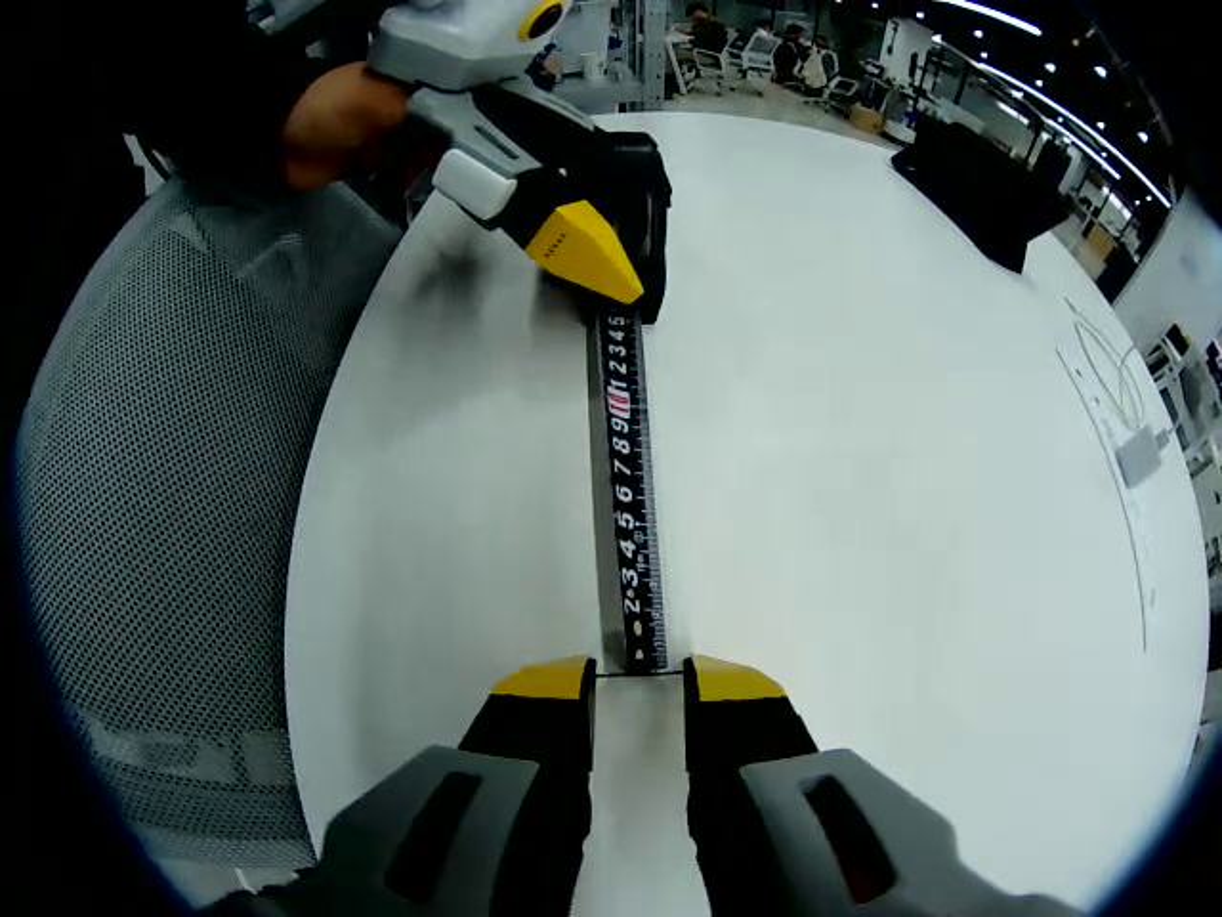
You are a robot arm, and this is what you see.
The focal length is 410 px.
- For this image, determine the depth of the black white-numbered steel blade at x=625, y=516.
- 14.5 cm
- How much is the width of the black white-numbered steel blade at x=625, y=516?
- 1.9 cm
